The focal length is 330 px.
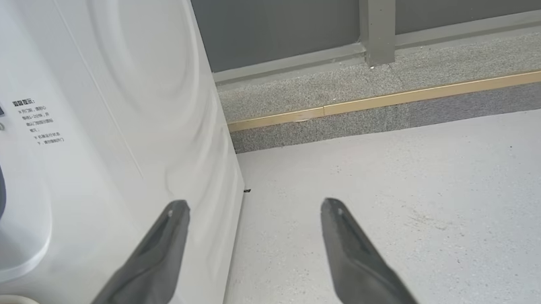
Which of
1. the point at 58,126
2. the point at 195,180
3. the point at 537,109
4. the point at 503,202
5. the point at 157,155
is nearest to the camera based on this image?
the point at 58,126

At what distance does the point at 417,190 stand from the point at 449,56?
21.71 inches

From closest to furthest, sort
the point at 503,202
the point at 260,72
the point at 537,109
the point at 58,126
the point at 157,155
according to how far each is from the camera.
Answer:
the point at 58,126 → the point at 157,155 → the point at 503,202 → the point at 537,109 → the point at 260,72

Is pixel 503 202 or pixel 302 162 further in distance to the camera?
pixel 302 162

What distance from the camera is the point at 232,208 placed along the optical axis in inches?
29.77

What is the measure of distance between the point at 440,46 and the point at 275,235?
906 mm

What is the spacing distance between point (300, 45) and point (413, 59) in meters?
0.38

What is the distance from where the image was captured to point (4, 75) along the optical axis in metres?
0.28

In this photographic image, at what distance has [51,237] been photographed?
0.40 metres

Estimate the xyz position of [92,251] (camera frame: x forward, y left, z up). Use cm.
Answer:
(40.6, 22.8, -12.8)

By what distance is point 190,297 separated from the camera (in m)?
0.48

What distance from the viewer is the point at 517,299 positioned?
0.54 meters

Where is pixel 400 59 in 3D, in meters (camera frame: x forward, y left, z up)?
(1.133, -0.434, 0.310)

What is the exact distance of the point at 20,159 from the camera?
0.35 m

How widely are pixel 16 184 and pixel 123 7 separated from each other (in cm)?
25.3

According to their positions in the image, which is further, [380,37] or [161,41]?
[380,37]

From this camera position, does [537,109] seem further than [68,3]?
Yes

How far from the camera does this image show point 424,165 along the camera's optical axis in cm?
86.1

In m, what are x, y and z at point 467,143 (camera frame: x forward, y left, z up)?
(0.899, -0.525, 0.021)

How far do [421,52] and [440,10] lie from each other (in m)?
0.14

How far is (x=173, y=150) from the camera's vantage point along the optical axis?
499mm

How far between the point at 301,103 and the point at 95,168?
2.540ft

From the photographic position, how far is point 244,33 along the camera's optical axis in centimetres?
116.1
